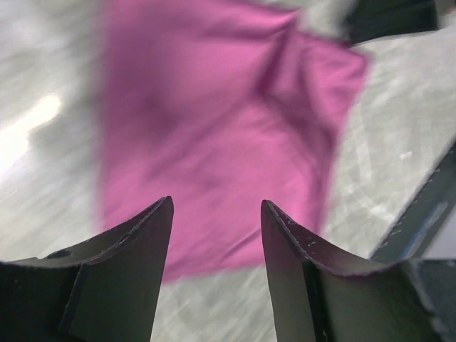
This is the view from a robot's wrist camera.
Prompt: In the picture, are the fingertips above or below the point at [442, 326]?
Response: Above.

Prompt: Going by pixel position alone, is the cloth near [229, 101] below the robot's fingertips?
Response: No.

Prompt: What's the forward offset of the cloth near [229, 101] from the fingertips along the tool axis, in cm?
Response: 12.4 centimeters.

